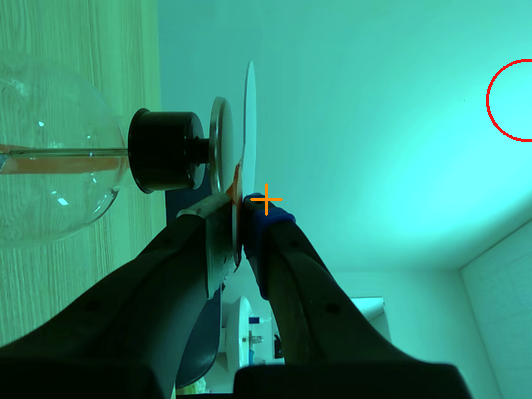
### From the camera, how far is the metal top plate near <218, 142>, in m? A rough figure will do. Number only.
0.14

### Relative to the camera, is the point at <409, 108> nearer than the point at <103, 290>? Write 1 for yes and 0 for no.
0

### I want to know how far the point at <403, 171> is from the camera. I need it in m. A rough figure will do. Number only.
1.52

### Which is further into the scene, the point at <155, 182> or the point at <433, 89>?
point at <433, 89>

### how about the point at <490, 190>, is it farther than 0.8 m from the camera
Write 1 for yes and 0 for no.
1

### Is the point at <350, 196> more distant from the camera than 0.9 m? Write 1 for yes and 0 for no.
1

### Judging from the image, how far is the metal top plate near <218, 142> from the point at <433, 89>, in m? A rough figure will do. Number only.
1.20

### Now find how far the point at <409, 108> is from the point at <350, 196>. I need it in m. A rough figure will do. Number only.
0.60

